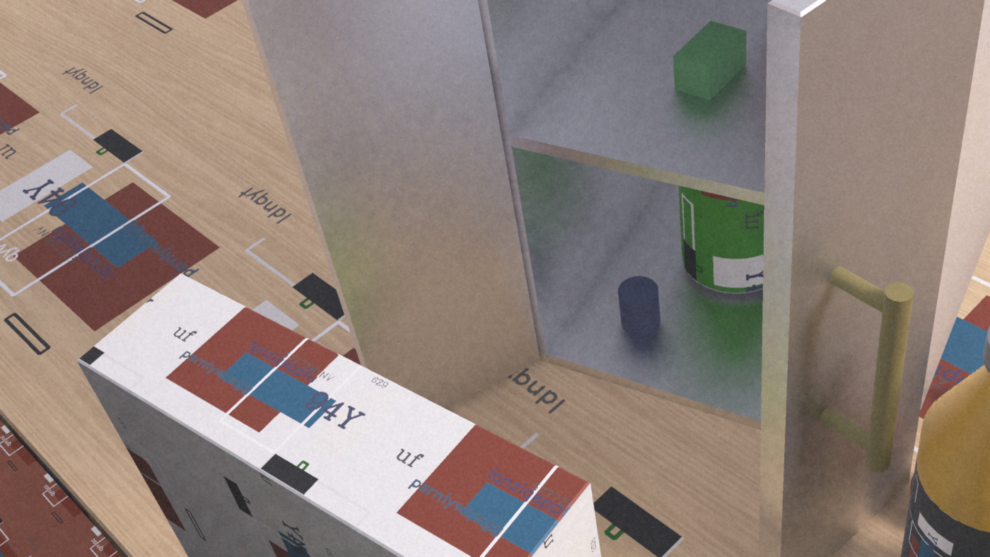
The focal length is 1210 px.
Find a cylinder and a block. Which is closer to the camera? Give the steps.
Cylinder: pixel (639, 305), depth: about 77.5 cm
Block: pixel (710, 60), depth: about 65.6 cm
Comparison: 65.6 < 77.5
Answer: block
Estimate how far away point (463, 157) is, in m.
0.67
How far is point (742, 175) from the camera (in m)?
0.62
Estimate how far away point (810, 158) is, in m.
0.44
